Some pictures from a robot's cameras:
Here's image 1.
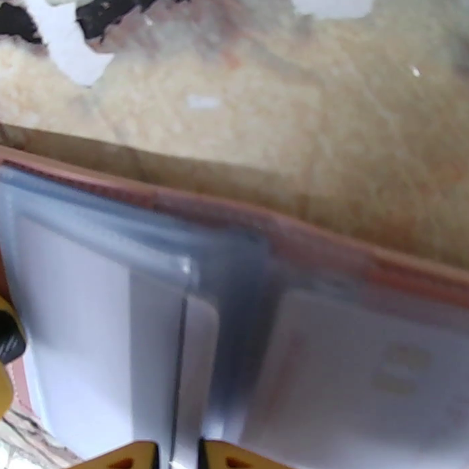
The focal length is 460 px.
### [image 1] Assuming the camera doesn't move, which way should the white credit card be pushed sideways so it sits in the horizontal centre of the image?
left

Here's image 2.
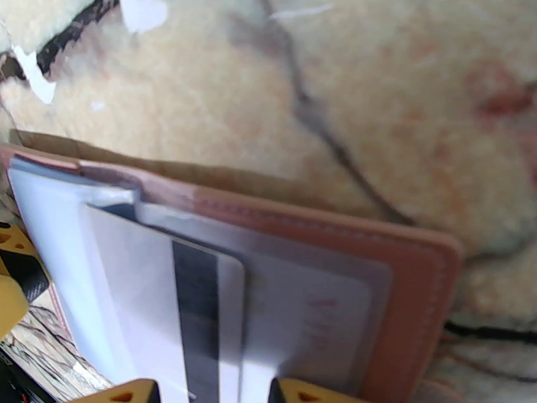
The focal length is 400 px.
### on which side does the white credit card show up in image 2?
left

